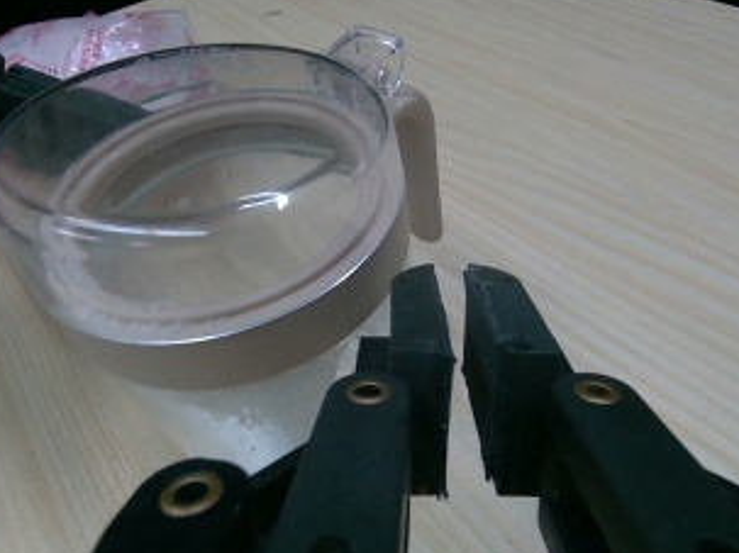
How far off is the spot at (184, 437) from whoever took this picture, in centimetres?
Around 17.9 centimetres.
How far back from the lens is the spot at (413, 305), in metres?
That's 0.085 metres.
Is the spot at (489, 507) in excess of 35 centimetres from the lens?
No
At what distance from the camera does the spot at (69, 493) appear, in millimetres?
The camera is 171 millimetres from the spot at (69, 493).
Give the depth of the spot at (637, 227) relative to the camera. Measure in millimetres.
Looks like 220 millimetres.
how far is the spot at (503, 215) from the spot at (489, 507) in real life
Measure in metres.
About 0.126 metres apart.
